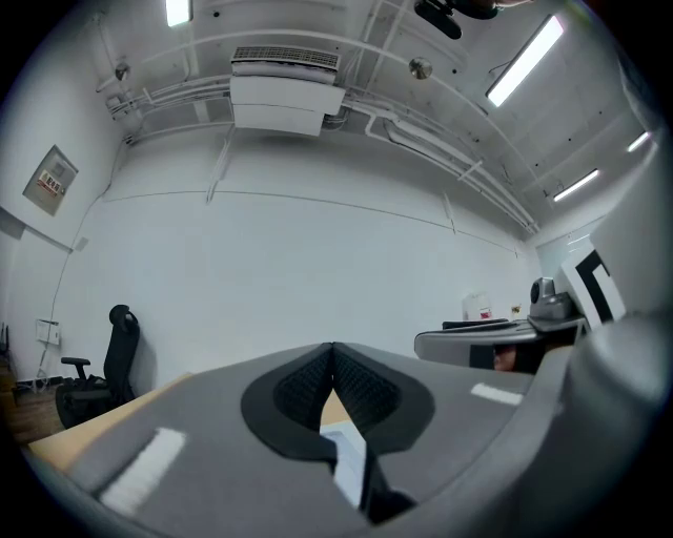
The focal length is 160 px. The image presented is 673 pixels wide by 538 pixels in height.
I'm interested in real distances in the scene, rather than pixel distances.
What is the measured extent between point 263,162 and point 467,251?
8.691 ft

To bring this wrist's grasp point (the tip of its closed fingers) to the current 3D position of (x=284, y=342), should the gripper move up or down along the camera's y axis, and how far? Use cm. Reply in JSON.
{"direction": "down", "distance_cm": 43.8}

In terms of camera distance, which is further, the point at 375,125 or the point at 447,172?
the point at 447,172

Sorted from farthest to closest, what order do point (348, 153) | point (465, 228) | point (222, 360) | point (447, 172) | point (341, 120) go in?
1. point (447, 172)
2. point (465, 228)
3. point (348, 153)
4. point (341, 120)
5. point (222, 360)

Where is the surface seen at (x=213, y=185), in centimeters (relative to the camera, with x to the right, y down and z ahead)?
(-102.7, -69.1, 109.0)

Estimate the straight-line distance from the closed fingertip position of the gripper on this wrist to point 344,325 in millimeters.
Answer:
1026

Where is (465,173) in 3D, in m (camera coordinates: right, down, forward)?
(1.720, -1.200, 1.544)

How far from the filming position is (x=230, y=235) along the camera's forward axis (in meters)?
1.037

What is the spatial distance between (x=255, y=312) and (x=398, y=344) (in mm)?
1074

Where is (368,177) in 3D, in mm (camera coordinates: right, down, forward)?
(393, -992, 1618)

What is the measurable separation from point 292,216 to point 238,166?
837 mm

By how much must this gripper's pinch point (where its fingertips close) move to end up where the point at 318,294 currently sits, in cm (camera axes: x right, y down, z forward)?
(-11.4, 15.0, 97.5)

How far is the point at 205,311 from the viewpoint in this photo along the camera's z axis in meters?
0.849

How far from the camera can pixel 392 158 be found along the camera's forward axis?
6.236 feet

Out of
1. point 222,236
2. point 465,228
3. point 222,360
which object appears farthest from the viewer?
point 465,228

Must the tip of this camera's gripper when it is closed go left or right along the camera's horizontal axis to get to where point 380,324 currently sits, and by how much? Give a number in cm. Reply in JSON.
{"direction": "right", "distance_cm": 34.5}

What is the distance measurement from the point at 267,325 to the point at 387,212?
144.3 cm

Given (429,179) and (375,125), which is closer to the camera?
(375,125)

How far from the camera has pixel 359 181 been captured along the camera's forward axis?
155.2cm

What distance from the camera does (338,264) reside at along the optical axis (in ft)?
3.907

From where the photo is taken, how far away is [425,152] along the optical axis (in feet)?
4.547

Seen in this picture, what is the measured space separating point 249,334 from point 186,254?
0.741 meters

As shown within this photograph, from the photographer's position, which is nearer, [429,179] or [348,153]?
[348,153]

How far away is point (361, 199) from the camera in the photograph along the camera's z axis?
57.70 inches

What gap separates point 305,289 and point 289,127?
1.557m

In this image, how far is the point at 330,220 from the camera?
129.4 cm

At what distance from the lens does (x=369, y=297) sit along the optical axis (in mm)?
1176
